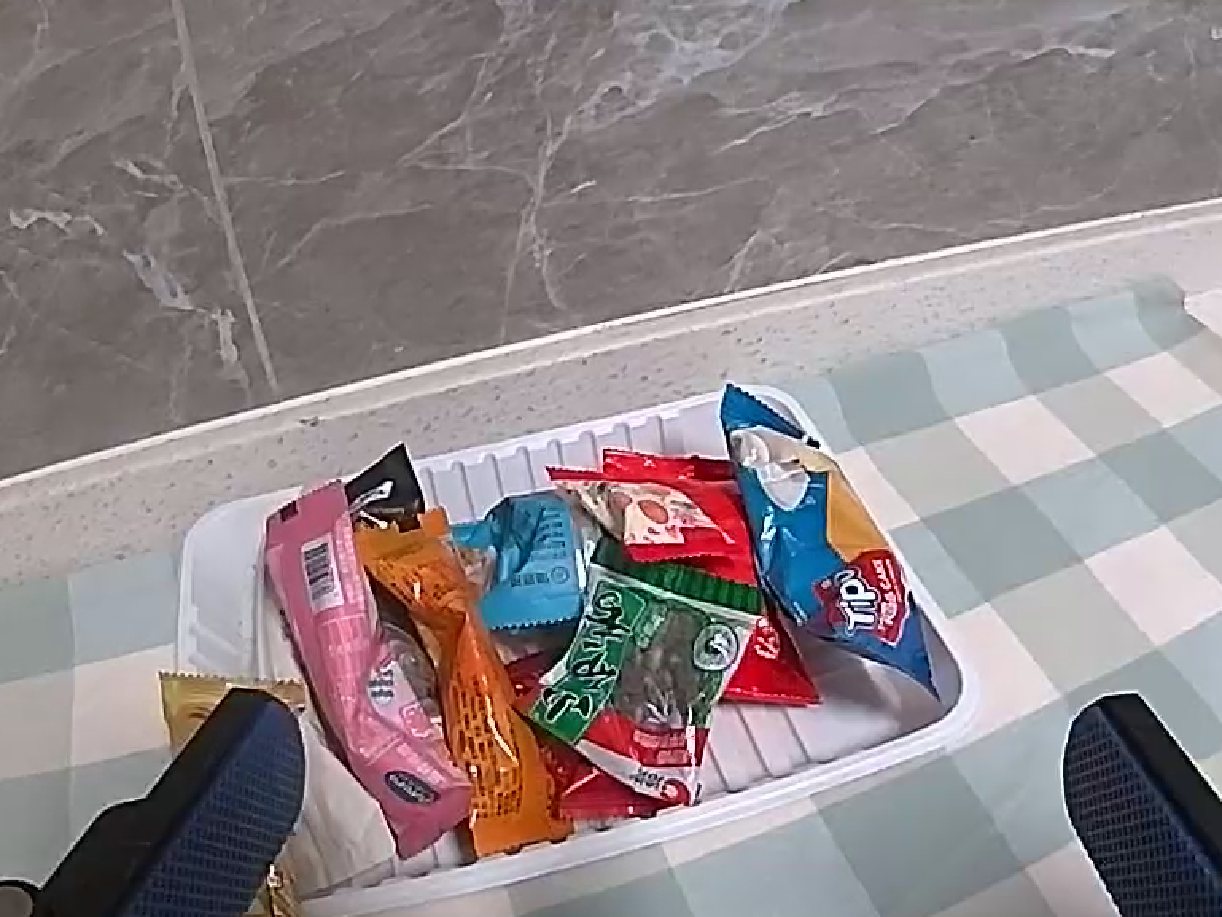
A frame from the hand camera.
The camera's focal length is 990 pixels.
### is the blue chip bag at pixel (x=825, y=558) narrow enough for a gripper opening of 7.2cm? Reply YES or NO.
YES

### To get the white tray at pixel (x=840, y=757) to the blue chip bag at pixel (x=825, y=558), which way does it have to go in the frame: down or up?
up

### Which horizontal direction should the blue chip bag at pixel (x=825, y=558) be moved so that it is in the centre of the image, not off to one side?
left

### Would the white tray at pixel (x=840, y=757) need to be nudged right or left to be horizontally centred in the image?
left

